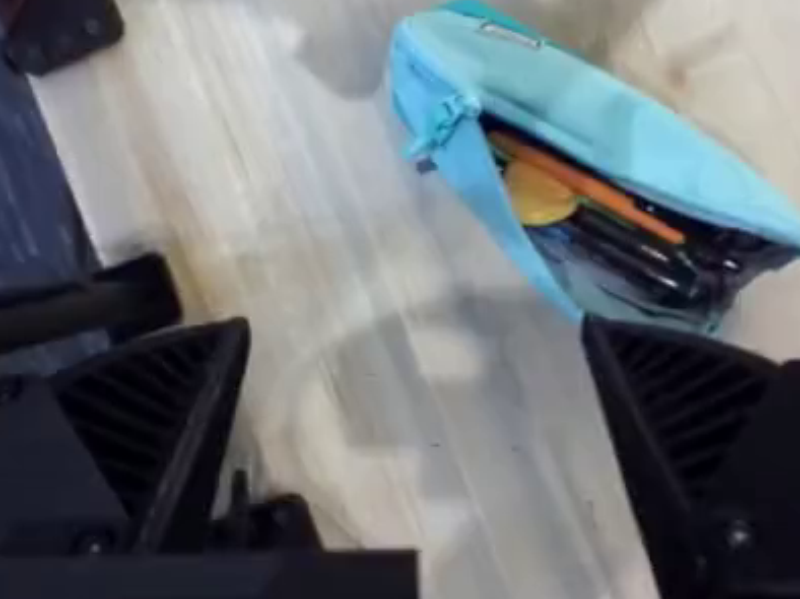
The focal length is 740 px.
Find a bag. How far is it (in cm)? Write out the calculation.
Pixel: (591, 122)
Edge pixels: (390, 48), (735, 294)
Span in pixels = sqrt((735 - 390)^2 + (294 - 48)^2) = 424 px
Actual span ≈ 22.1 cm
Distance = focal length * actual span / span in pixels = 740 * 22.1 / 424 = 38.6 cm
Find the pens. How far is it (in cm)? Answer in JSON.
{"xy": [600, 193], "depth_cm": 38.1}
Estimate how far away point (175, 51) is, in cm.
45.4
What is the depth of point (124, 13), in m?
0.46
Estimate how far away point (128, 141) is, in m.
0.46
